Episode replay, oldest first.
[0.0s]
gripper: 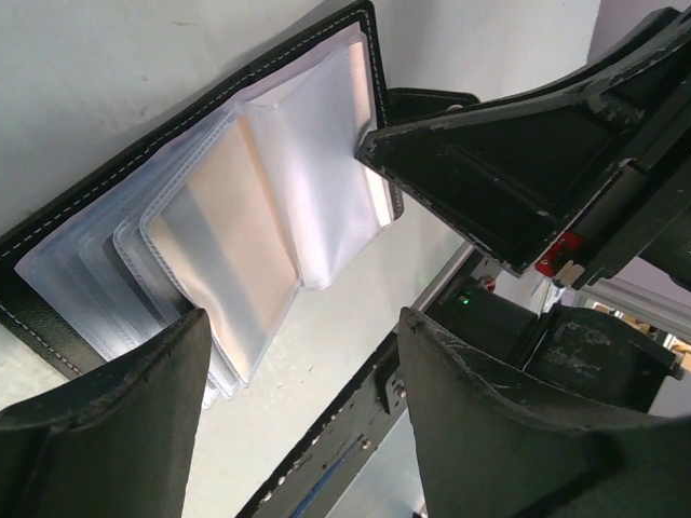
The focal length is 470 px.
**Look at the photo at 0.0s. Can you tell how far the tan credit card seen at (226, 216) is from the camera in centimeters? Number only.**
15

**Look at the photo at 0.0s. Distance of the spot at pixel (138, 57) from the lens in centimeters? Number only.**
12

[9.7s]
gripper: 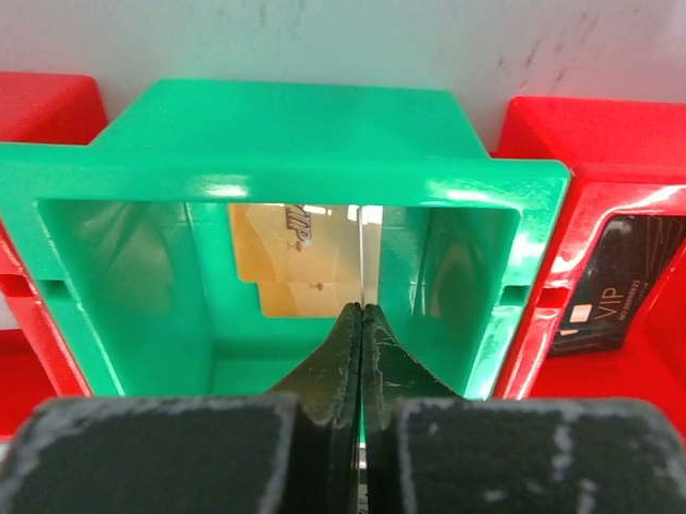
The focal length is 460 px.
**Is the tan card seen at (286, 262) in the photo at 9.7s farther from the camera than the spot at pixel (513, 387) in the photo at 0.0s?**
yes

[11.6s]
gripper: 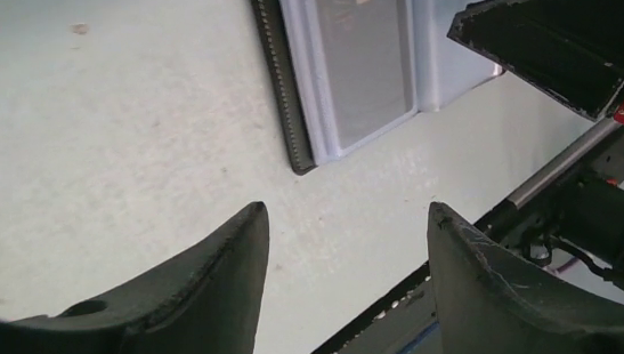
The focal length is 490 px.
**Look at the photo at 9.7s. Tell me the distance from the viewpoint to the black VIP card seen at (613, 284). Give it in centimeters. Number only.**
21

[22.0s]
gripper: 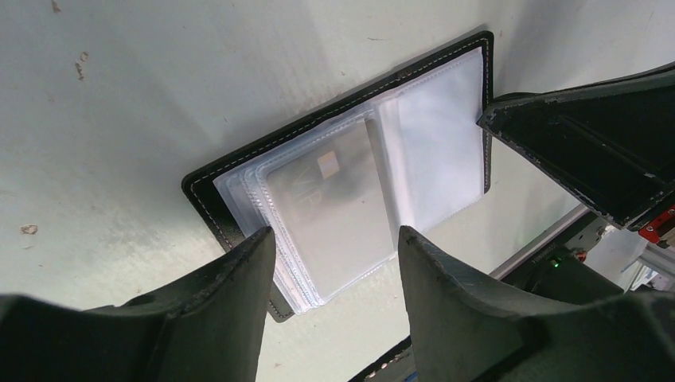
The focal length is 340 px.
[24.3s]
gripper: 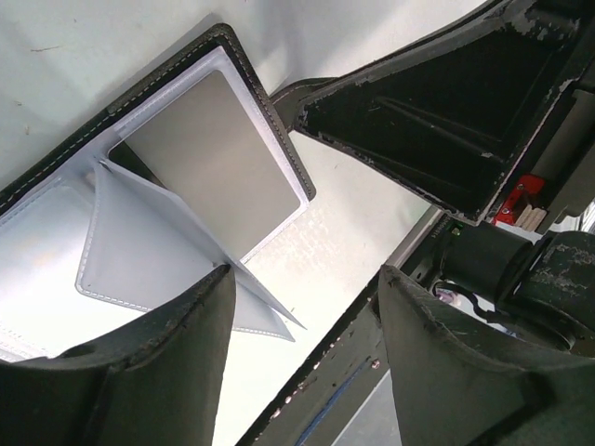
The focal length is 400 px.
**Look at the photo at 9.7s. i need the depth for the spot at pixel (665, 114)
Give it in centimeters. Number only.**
15

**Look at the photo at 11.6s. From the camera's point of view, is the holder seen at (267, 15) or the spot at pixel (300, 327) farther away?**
spot at pixel (300, 327)

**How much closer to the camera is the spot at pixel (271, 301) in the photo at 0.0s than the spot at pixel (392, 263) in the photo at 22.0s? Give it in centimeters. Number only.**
5

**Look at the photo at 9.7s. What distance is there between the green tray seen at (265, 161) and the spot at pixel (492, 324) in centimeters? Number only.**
7

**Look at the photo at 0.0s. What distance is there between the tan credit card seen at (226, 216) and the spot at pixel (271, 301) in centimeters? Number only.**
5

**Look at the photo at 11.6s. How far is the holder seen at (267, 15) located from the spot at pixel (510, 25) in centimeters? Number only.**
11

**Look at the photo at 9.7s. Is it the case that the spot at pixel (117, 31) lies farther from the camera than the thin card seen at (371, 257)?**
no

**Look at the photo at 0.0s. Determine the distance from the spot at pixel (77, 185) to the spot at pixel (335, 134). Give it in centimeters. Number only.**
10

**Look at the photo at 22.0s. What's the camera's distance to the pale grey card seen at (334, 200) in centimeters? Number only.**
16

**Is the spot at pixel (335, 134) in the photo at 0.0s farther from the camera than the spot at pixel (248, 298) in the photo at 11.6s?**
yes

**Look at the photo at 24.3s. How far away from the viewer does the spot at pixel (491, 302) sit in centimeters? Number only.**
32

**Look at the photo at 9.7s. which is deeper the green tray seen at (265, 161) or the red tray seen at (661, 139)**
red tray

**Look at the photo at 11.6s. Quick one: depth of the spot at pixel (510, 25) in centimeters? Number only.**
22

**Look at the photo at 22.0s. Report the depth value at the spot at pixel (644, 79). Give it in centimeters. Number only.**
14

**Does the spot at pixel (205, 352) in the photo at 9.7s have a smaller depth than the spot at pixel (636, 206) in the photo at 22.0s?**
no

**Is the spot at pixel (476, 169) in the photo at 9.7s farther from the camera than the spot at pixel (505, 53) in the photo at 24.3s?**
no

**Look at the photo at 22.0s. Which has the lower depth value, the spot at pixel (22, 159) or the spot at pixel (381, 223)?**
spot at pixel (22, 159)

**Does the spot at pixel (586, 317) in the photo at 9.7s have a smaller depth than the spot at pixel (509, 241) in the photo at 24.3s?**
yes

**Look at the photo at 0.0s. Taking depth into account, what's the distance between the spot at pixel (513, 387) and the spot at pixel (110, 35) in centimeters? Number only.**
12

